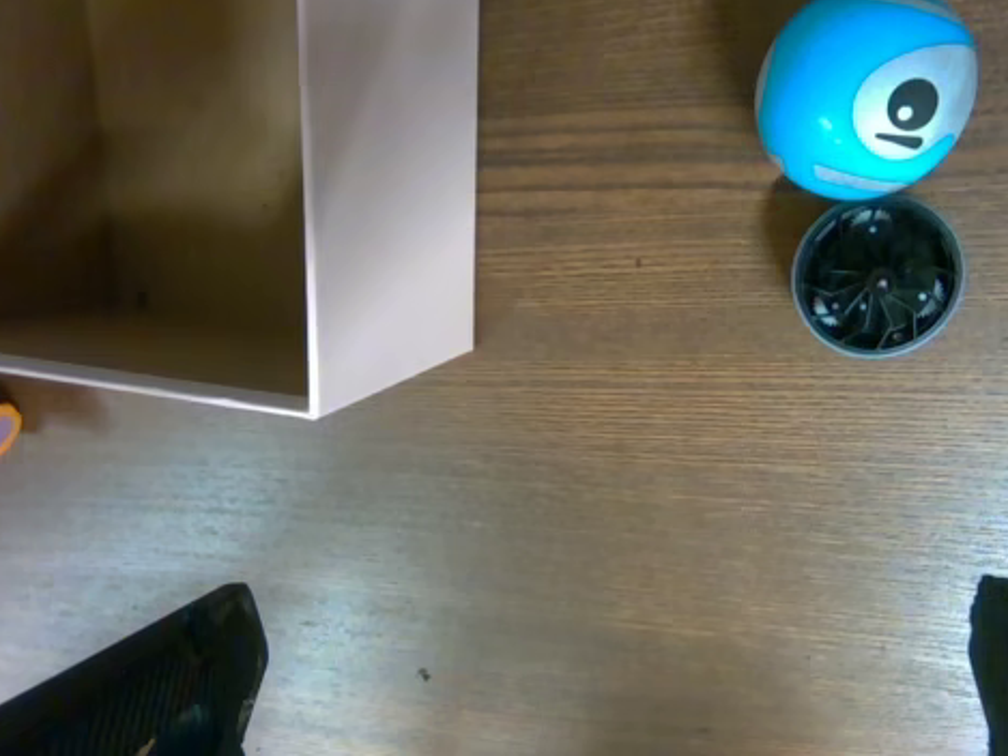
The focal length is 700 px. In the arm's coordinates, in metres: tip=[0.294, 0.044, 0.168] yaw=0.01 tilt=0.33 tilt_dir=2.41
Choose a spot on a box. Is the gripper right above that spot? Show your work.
Box: pixel (196, 157)
Where the gripper would land: (716, 364)
Offset right in the picture ≈ -0.229 m
Offset up in the picture ≈ 0.080 m
Picture right, in the arm's axes = (cos(yaw), sin(yaw)) = (cos(0.01), sin(0.01)) = (1.000, 0.010)
Picture up, in the arm's axes = (-sin(yaw), cos(yaw)) = (-0.010, 1.000)
Move = offset right · picture right + offset up · picture up = -0.229 · (1.000, 0.010) + 0.080 · (-0.010, 1.000) = (-0.230, 0.078) m
New position = tip + move = (0.294, 0.044) + (-0.230, 0.078) = (0.064, 0.122) m
Length of the move = √((-0.230)² + 0.078²) = 0.243 m
Lined up (within 0.02 m)? 0.243 ≥ 0.02, so no
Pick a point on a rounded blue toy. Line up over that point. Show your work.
Rounded blue toy: pixel (869, 69)
Where the gripper would land: (716, 364)
Offset right in the picture ≈ 0.041 m
Offset up in the picture ≈ 0.092 m
Picture right, in the arm's axes = (cos(yaw), sin(yaw)) = (cos(0.01), sin(0.01)) = (1.000, 0.010)
Picture up, in the arm's axes = (-sin(yaw), cos(yaw)) = (-0.010, 1.000)
Move = offset right · picture right + offset up · picture up = 0.041 · (1.000, 0.010) + 0.092 · (-0.010, 1.000) = (0.040, 0.092) m
New position = tip + move = (0.294, 0.044) + (0.040, 0.092) = (0.334, 0.136) m
Length of the move = √(0.040² + 0.092²) = 0.100 m
Lined up before the move (within 0.02 m)? 0.100 ≥ 0.02, so no
